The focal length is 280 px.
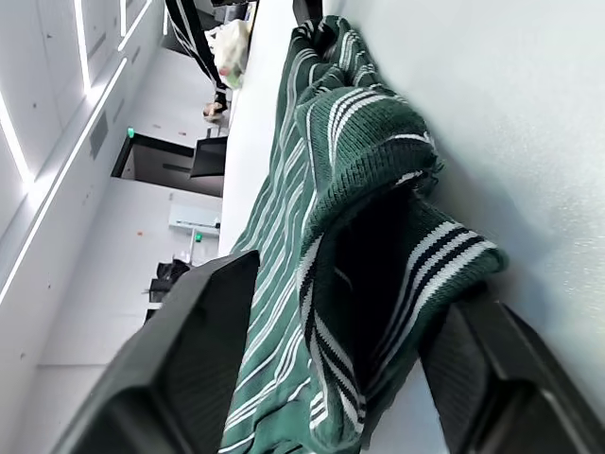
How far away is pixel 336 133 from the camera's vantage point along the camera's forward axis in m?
0.09

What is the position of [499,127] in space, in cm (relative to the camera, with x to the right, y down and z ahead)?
(5.4, -3.3, 8.3)

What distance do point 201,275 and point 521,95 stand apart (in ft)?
0.33

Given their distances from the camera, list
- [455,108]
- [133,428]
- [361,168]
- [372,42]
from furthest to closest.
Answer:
[372,42] > [455,108] > [361,168] > [133,428]

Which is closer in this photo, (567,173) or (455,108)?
(567,173)

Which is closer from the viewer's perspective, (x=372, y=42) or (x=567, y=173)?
(x=567, y=173)

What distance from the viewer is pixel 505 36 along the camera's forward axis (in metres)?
0.09

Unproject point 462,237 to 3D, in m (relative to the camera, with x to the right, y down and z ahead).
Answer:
(0.033, -0.001, 0.064)

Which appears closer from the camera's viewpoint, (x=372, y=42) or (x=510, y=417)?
(x=510, y=417)

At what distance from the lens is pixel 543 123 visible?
73mm

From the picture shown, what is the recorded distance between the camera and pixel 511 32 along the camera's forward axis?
0.09 metres

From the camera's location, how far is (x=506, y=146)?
0.08 meters

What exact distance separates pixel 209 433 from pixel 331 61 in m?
0.22

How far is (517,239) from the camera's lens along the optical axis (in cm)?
7.3

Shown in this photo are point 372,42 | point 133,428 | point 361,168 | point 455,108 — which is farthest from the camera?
point 372,42

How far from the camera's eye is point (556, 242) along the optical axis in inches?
2.62

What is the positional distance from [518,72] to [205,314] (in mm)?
106

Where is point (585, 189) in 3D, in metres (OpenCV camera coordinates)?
(0.061, -0.012, 0.063)

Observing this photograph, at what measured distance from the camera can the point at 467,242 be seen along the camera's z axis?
0.207 feet

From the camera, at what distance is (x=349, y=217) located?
0.07 meters

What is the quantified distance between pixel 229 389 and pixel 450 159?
9.7 centimetres
